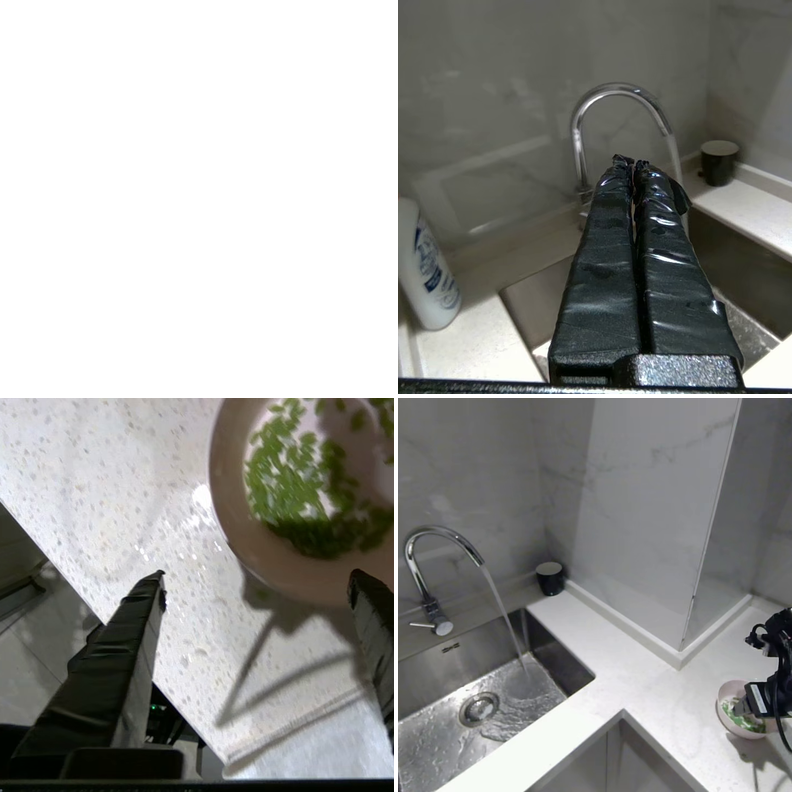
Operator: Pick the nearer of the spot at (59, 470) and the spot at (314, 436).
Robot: It looks like the spot at (314, 436) is nearer.
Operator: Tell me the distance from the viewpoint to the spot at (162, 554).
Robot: Maybe 21.9cm.
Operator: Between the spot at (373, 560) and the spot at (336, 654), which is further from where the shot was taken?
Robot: The spot at (336, 654) is deeper.
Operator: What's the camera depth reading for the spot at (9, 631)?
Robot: Maybe 135.4cm.
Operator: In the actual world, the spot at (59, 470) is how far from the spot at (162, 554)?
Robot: Roughly 7.8cm in a straight line.
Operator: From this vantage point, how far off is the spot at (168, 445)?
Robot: Depth: 19.7cm.
